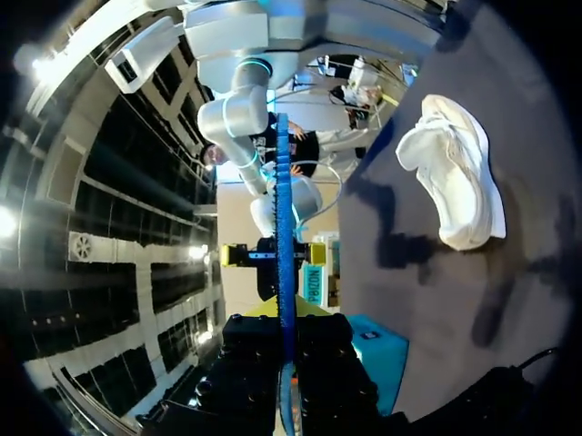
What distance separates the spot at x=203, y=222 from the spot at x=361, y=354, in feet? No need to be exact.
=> 23 ft
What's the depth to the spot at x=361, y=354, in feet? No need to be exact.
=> 1 ft
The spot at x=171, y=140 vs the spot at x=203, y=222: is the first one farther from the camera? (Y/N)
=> N
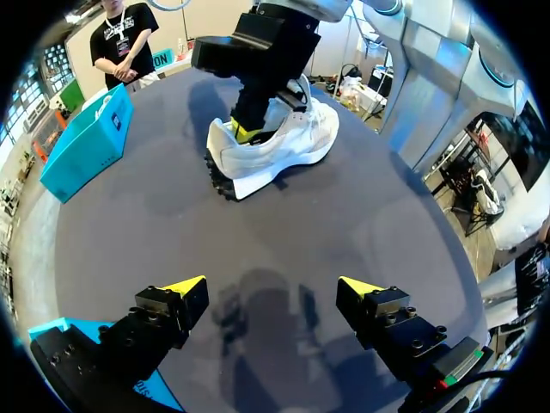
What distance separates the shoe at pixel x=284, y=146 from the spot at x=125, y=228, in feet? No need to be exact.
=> 1 ft
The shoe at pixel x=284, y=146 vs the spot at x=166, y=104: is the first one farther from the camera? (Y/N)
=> N
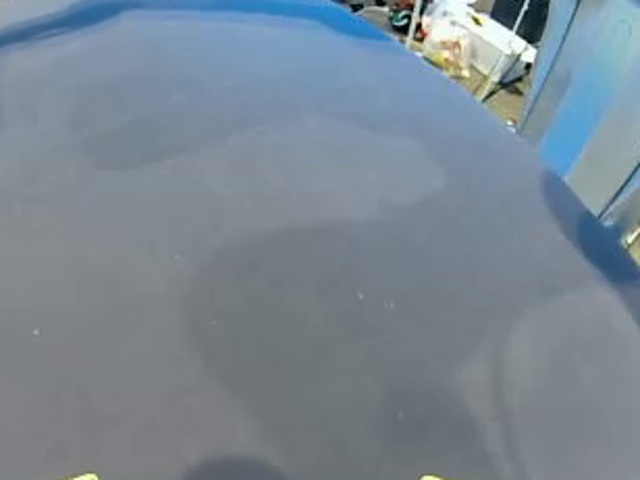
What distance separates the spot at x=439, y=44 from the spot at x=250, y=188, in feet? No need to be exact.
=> 7 ft
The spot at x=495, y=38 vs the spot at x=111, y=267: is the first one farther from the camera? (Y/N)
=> Y
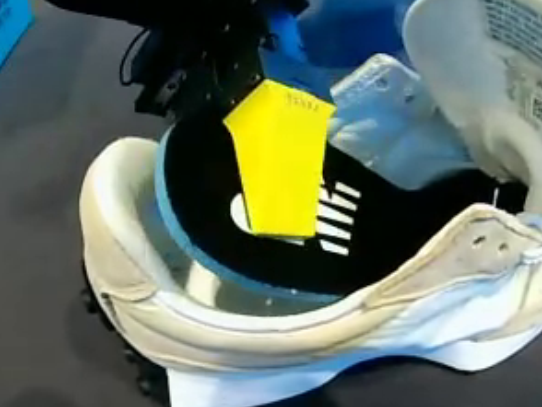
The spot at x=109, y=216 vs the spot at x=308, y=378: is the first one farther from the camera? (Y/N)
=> N
